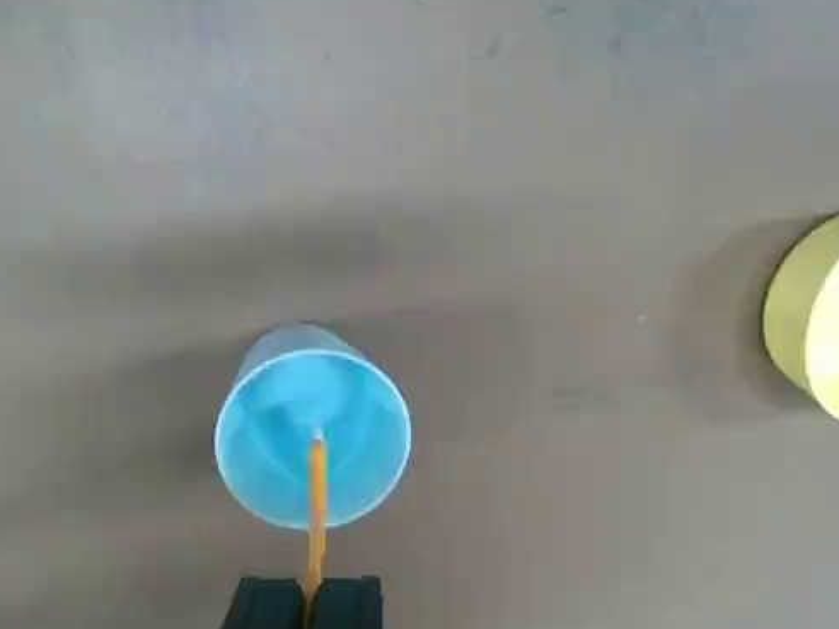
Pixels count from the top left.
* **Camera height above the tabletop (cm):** 32
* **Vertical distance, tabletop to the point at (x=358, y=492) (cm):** 7
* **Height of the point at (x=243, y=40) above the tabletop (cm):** 0
